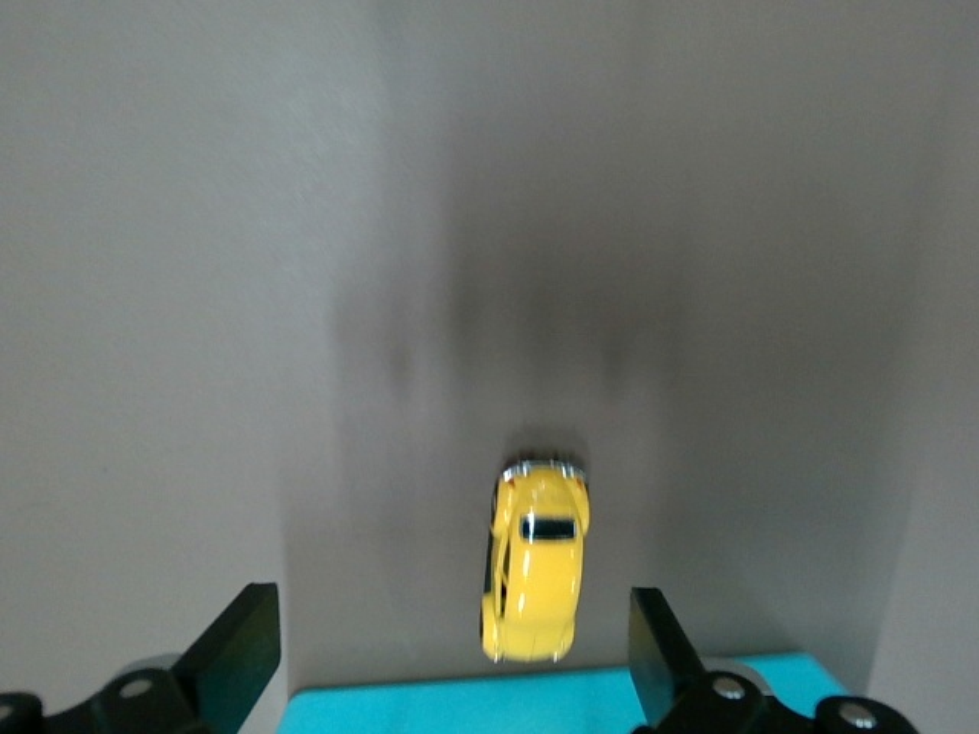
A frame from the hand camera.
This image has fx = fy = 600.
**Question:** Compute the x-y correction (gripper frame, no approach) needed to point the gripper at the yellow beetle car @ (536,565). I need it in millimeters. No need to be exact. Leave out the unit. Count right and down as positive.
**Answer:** 29, 33

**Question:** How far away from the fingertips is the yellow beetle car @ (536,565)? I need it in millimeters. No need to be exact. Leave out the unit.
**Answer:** 110

